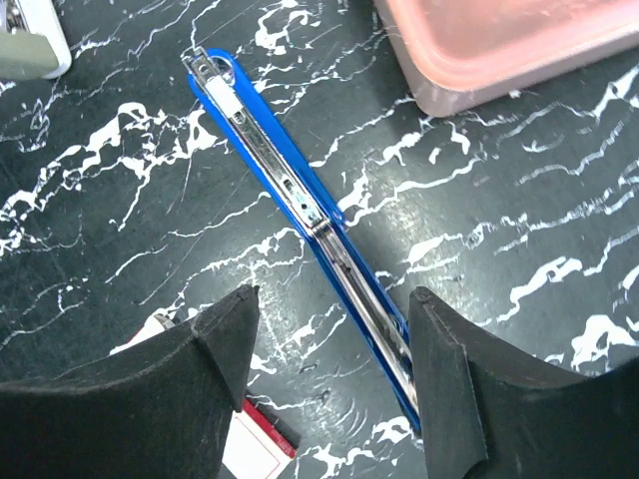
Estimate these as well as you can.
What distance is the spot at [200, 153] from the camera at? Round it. 12 inches
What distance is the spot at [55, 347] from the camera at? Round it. 13 inches
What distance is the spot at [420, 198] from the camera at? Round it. 11 inches
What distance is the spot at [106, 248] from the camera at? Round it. 13 inches
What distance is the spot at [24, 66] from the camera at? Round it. 11 inches
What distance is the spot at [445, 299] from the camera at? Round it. 11 inches
